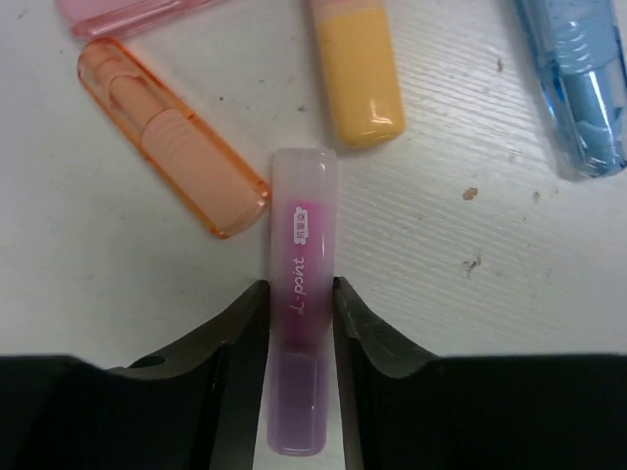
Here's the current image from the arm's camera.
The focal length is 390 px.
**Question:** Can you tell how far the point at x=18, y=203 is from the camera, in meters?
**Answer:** 0.151 m

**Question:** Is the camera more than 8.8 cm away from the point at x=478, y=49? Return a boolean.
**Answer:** true

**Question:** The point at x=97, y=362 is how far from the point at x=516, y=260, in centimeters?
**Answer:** 17.3 cm

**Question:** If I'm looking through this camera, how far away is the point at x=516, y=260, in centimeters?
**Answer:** 14.6 cm

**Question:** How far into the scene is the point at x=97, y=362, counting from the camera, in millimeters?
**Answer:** 159 mm

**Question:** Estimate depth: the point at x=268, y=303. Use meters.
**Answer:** 0.137 m

